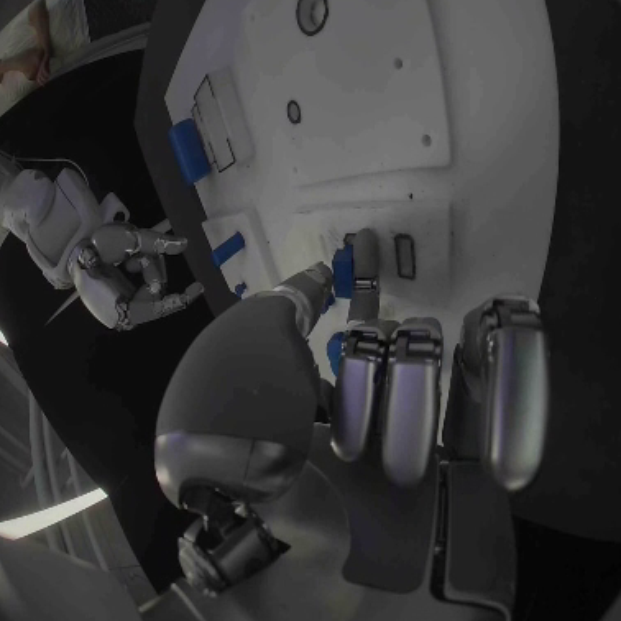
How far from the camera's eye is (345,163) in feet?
0.386

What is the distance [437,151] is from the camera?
81 millimetres

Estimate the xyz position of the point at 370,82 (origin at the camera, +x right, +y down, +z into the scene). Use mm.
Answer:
(28, -87, 83)

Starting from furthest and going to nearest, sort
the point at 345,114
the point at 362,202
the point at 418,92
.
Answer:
the point at 362,202, the point at 345,114, the point at 418,92

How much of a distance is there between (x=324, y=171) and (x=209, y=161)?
0.174 m

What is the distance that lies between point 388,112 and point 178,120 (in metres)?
0.303

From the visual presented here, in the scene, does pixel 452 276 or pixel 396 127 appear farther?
pixel 452 276

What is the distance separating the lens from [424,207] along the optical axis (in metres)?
0.101

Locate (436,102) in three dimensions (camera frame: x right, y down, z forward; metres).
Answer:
(0.053, -0.071, 0.070)

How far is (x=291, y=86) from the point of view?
0.365ft

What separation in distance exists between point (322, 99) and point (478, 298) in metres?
0.128

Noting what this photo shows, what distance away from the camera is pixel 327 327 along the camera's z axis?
23.5 cm

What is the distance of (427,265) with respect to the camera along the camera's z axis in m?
0.114

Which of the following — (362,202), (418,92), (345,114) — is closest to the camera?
(418,92)

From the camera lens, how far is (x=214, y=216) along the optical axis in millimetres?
297

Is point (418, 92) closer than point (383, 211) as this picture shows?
Yes

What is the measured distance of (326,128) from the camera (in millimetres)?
113

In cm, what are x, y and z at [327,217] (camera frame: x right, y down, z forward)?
(1.2, -5.1, 14.9)

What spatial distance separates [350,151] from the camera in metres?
0.111

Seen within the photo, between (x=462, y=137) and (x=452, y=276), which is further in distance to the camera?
(x=452, y=276)

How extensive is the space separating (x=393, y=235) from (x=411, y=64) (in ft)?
0.241

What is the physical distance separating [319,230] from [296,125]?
2.43 inches
